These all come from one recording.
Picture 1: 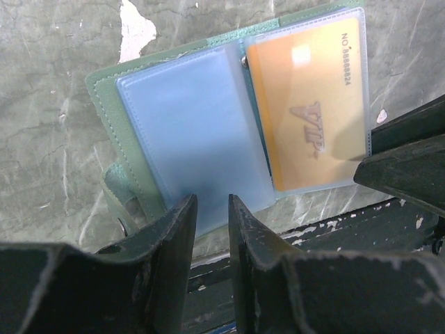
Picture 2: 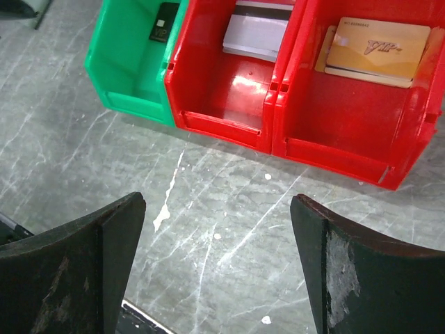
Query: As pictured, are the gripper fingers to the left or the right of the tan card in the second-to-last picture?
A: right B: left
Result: B
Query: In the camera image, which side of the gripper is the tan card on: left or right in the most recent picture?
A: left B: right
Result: B
